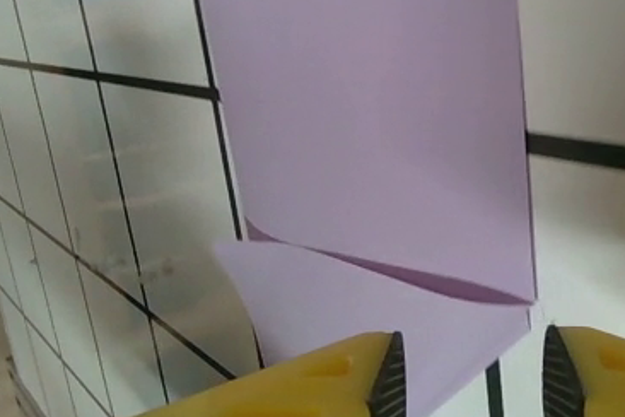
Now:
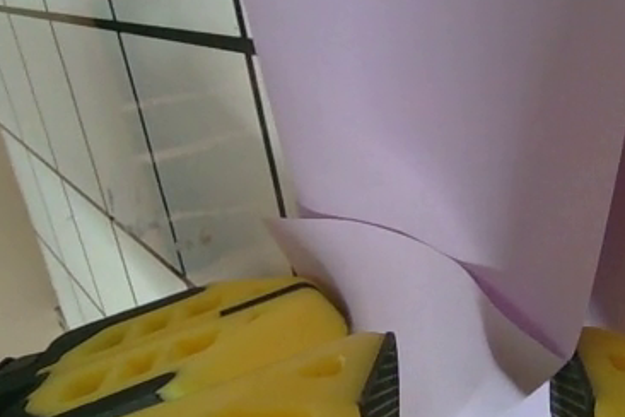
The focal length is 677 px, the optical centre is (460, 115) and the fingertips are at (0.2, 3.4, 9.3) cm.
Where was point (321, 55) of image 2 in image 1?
[275, 105]
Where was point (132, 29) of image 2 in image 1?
[110, 79]
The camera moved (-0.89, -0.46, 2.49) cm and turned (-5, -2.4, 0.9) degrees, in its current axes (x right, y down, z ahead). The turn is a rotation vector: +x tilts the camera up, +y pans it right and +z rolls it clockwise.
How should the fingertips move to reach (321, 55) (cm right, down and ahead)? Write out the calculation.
In image 1: (275, 105)
Lens distortion: small, but there's too little parallax to triangulate reliably
Estimated depth ≈ 13.3 cm
Right of the camera = (x - centre x) × depth / focal length = (321 - 460) × 13.3 / 677 = -2.7 cm
Down from the camera = (y - centre y) × depth / focal length = (55 - 115) × 13.3 / 677 = -1.2 cm
From the fingertips = (right, down, depth) - fingertips = (-2.7, -1.2, 13.3) - (0.2, 3.4, 9.3) = (-2.9, -4.6, 4.0) cm
If I closed now, would that point be between the fingertips? no
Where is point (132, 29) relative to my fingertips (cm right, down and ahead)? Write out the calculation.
In image 1: (110, 79)
Lens distortion: small, but there's too little parallax to triangulate reliably
Estimated depth ≈ 22.0 cm
Right of the camera = (x - centre x) × depth / focal length = (132 - 460) × 22.0 / 677 = -10.7 cm
Down from the camera = (y - centre y) × depth / focal length = (29 - 115) × 22.0 / 677 = -2.8 cm
From the fingertips = (right, down, depth) - fingertips = (-10.7, -2.8, 22.0) - (0.2, 3.4, 9.3) = (-10.9, -6.2, 12.7) cm
If I closed now, would that point be between the fingertips? no
